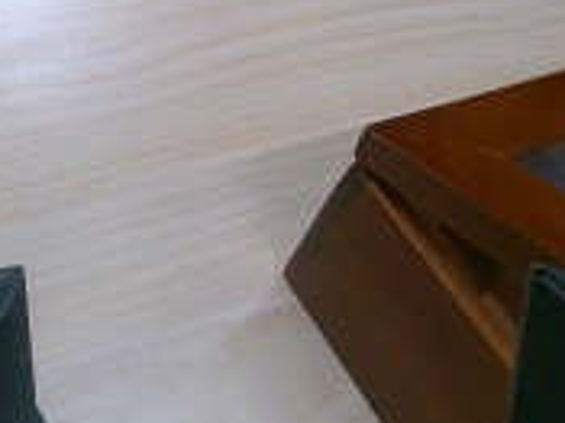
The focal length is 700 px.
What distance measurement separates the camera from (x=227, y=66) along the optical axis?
0.265 m

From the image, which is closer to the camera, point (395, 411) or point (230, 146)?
point (395, 411)

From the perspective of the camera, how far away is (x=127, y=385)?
174mm

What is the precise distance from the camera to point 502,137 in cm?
18.7

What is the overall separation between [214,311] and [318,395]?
0.122 ft

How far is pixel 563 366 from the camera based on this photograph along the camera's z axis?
0.092 metres

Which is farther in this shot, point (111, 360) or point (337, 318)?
point (337, 318)

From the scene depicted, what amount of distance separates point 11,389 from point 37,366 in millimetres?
95

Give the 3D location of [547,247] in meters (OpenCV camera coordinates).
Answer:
(0.050, 0.007, 0.140)

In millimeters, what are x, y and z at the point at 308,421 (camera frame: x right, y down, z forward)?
(7, 57, 186)

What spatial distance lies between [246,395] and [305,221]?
6.7 cm

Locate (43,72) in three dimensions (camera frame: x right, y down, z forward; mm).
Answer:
(-80, -47, 231)

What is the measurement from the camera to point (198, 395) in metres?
0.180

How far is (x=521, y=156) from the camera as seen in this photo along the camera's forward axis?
18.5cm

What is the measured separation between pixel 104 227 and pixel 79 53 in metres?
0.075

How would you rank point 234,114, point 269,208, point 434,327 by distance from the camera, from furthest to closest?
1. point 234,114
2. point 269,208
3. point 434,327

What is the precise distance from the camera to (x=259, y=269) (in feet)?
0.696

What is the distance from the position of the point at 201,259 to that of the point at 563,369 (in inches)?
5.11

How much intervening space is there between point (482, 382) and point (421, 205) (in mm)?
43

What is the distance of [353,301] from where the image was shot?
19.1 cm

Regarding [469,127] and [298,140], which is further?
[298,140]

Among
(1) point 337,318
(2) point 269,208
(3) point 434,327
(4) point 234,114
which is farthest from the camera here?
(4) point 234,114

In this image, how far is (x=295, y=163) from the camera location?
246 millimetres
